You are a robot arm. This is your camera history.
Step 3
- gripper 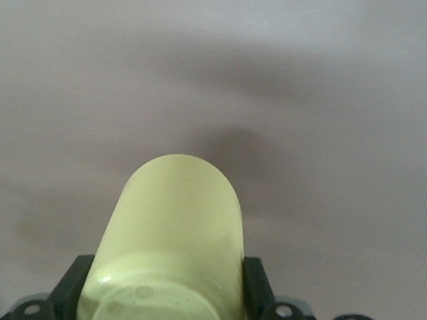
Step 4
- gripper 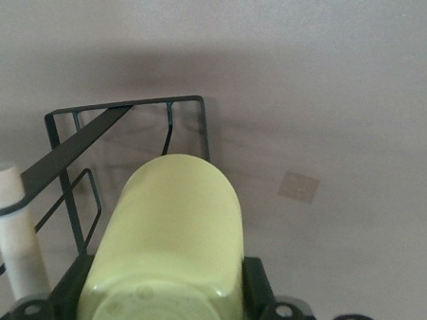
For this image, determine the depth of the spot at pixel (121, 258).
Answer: 12.4 centimetres.
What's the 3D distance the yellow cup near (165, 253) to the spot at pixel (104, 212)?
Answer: 22.6 centimetres.
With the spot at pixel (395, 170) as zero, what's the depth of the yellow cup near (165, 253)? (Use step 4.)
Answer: -18.4 centimetres.
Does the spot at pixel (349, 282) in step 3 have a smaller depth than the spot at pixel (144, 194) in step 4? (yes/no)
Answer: No.
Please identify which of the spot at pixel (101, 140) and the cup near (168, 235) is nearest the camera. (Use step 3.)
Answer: The cup near (168, 235).
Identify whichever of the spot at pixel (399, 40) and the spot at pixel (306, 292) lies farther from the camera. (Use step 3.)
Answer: The spot at pixel (306, 292).
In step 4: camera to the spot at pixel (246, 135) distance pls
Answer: 30.2 centimetres.
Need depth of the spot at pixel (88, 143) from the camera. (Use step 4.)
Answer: 19.0 centimetres.
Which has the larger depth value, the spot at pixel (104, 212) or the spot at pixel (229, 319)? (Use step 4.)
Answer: The spot at pixel (104, 212).
